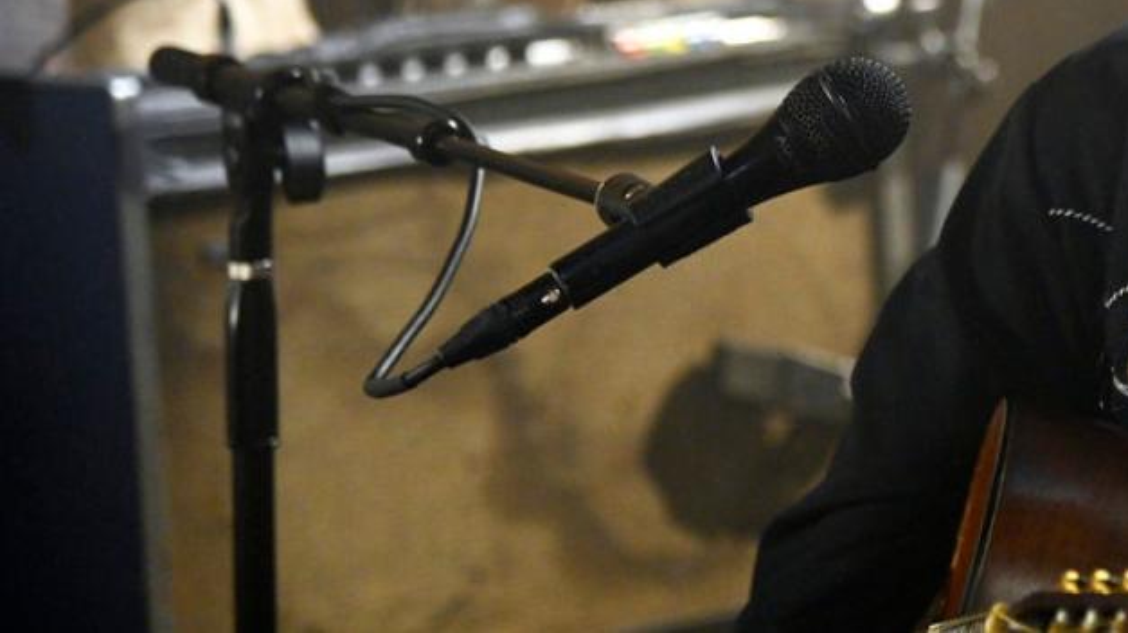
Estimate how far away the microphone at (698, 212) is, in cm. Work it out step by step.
Opposite edges: (432, 366), (903, 85)
True size across the view ≈ 23.8 cm
Apparent size = √((903 − 432)² + (366 − 85)²) = 548 px
Focal length ≈ 11360 px
Depth = focal length × true size ÷ apparent size = 11360 × 23.8 ÷ 548 = 493.4 cm
